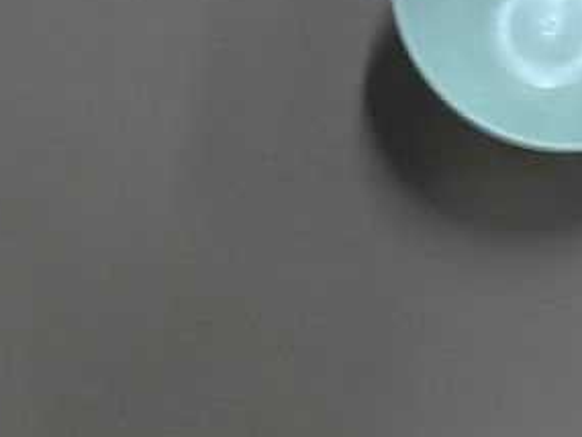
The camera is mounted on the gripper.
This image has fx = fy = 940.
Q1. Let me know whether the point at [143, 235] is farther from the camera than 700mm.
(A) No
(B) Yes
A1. A

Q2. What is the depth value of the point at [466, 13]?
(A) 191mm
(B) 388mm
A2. B

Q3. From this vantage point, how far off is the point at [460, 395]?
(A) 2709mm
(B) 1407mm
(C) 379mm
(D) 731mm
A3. C

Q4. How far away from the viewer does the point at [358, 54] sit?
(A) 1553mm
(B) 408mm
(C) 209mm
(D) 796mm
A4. B

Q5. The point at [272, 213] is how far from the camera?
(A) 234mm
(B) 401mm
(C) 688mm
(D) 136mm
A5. B

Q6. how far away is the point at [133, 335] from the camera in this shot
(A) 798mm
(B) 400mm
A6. B

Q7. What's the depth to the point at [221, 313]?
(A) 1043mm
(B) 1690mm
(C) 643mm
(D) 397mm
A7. D

